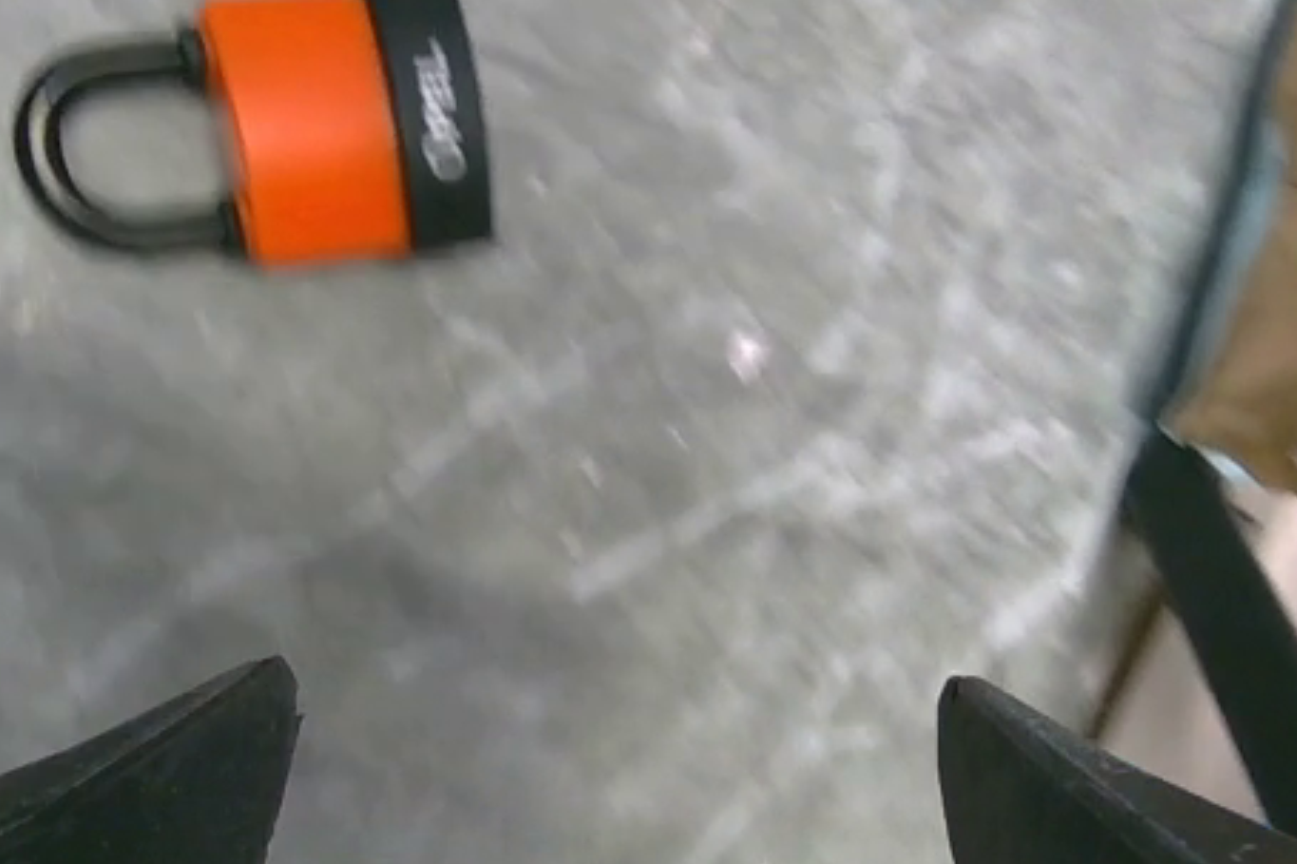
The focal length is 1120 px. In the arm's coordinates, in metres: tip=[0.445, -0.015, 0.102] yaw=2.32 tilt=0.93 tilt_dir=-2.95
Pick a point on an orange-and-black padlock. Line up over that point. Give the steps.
Orange-and-black padlock: at (306, 121)
Where the gripper would land: (376, 601)
Offset right in the picture ≈ -0.019 m
Offset up in the picture ≈ 0.084 m
Picture right, in the arm's axes = (cos(yaw), sin(yaw)) = (cos(2.32), sin(2.32)) = (-0.681, 0.732)
Picture up, in the arm's axes = (-sin(yaw), cos(yaw)) = (-0.732, -0.681)
Move = offset right × picture right + offset up × picture up = -0.019 × (-0.681, 0.732) + 0.084 × (-0.732, -0.681) = (-0.049, -0.071) m
Target = tip + move = (0.445, -0.015) + (-0.049, -0.071) = (0.396, -0.086) m
Distance to move = √((-0.049)² + (-0.071)²) = 0.086 m
Lined up before moving (within 0.02 m)? 0.086 ≥ 0.02, so no
